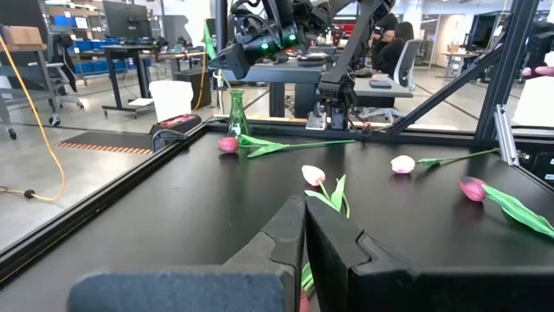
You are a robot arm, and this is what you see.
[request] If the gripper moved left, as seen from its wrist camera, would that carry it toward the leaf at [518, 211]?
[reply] no
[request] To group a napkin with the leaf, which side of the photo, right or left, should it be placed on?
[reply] right
